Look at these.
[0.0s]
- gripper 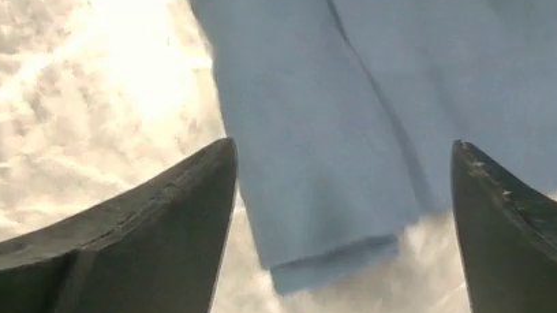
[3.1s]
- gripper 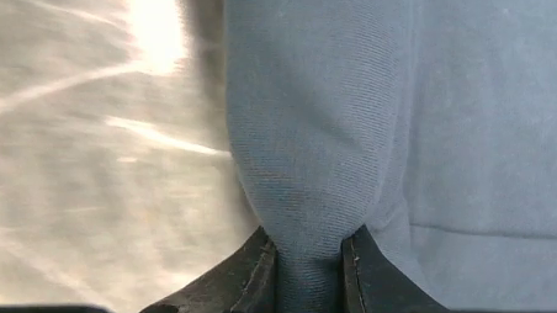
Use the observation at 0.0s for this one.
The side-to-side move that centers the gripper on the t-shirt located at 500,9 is 0.08m to the right.
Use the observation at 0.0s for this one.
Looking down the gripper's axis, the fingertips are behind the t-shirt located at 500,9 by 0.13m.
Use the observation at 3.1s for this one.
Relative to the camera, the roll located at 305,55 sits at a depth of 0.11m.
